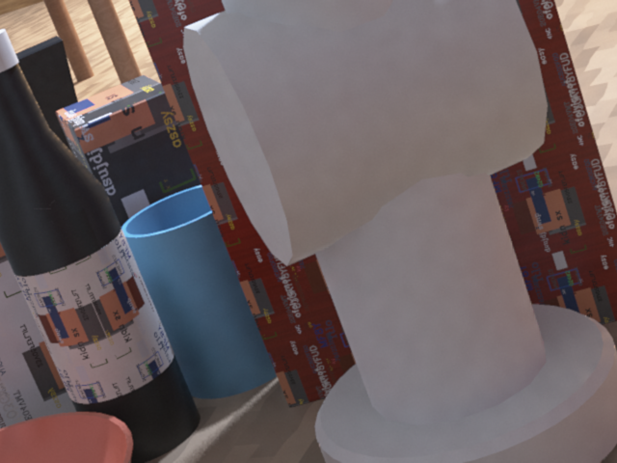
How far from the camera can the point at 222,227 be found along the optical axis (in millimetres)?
657

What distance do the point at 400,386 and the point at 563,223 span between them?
14.3 cm

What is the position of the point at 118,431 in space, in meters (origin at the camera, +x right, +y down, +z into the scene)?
(-0.094, 0.099, 0.651)

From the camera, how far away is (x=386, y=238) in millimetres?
519

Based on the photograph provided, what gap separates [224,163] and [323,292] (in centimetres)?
11.7

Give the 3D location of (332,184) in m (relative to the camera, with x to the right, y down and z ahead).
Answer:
(0.009, -0.017, 0.493)

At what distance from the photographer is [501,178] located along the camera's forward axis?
63.4 cm

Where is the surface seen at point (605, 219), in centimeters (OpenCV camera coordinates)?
(14.3, -0.6, 63.6)

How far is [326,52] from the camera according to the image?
0.488 metres

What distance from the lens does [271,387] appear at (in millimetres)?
723

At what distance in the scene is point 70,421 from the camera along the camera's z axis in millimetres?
684

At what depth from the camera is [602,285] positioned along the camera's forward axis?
64.8 cm

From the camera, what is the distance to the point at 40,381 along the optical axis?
0.735 metres

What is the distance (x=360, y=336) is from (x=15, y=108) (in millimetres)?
218

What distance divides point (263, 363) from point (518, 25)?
29.3 cm

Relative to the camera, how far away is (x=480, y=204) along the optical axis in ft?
1.742

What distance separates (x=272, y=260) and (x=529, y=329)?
0.156m
